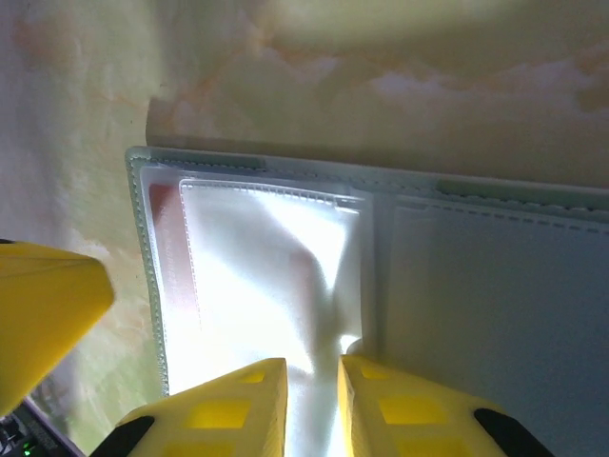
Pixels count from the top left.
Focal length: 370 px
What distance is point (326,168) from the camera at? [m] I'd say 0.083 m.
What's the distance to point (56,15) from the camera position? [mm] Point (56,15) sits about 134 mm away.
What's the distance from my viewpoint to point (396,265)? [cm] Roughly 7.9 cm.
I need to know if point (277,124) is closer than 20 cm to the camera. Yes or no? yes
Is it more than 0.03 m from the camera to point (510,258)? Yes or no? yes
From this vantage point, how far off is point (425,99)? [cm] It's roughly 7.0 cm from the lens.
